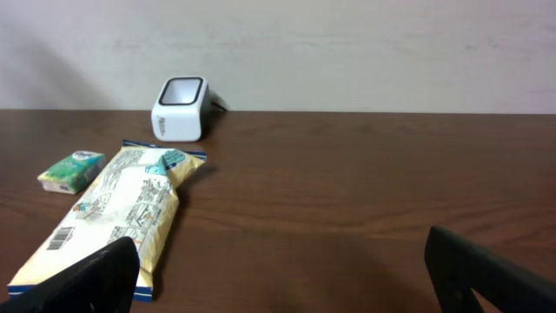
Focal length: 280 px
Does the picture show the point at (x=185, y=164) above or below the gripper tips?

above

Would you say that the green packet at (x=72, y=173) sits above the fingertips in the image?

yes

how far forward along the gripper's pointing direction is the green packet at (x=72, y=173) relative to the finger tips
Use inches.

10.4

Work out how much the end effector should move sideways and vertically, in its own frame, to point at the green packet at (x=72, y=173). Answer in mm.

left: 281 and down: 111

